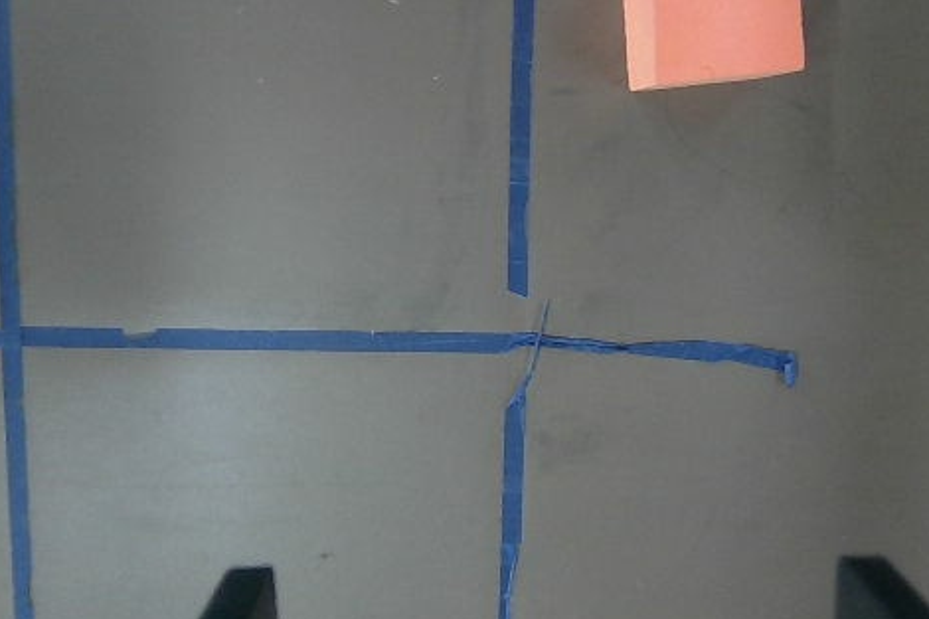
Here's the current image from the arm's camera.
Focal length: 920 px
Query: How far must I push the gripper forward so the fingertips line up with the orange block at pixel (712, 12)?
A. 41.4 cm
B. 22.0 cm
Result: B.
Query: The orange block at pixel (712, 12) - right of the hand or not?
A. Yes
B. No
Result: A.
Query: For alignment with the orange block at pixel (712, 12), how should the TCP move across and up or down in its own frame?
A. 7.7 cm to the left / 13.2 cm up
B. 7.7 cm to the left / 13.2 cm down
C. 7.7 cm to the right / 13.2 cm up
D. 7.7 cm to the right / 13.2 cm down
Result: C.
